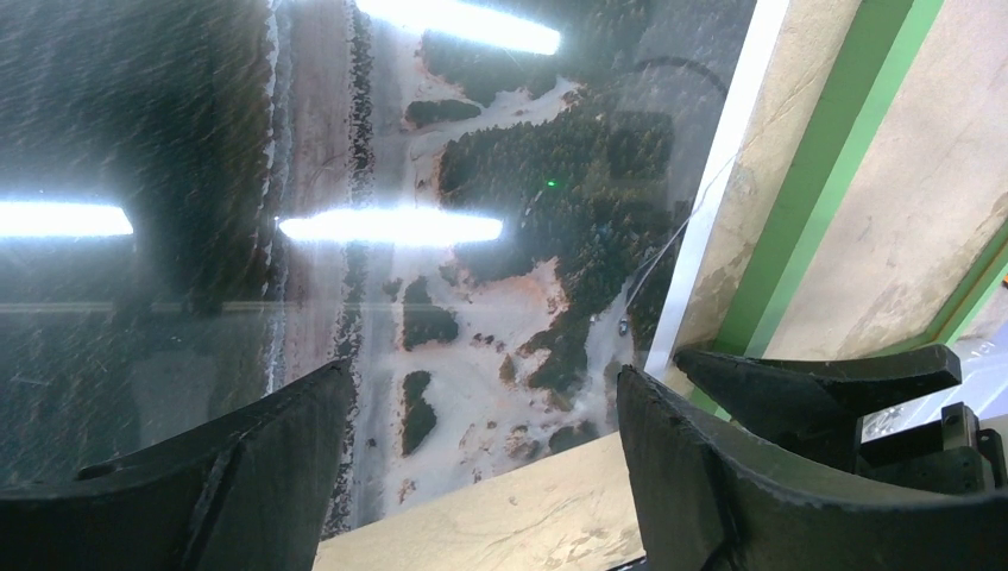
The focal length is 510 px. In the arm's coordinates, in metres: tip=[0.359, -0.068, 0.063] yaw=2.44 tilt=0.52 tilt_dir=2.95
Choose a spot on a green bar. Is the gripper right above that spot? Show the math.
Green bar: pixel (855, 77)
Where the gripper would land: (433, 297)
Gap right in the picture ≈ 0.188 m
Gap up in the picture ≈ 0.059 m
Picture right, in the arm's axes = (cos(yaw), sin(yaw)) = (cos(2.44), sin(2.44)) = (-0.764, 0.645)
Picture up, in the arm's axes = (-sin(yaw), cos(yaw)) = (-0.645, -0.764)
Move = gap right × picture right + gap up × picture up = 0.188 × (-0.764, 0.645) + 0.059 × (-0.645, -0.764) = (-0.182, 0.076) m
Goal = tip + move = (0.359, -0.068) + (-0.182, 0.076) = (0.177, 0.008) m
Distance to move = √((-0.182)² + 0.076²) = 0.197 m
Lined up (within 0.02 m)? 0.197 ≥ 0.02, so no
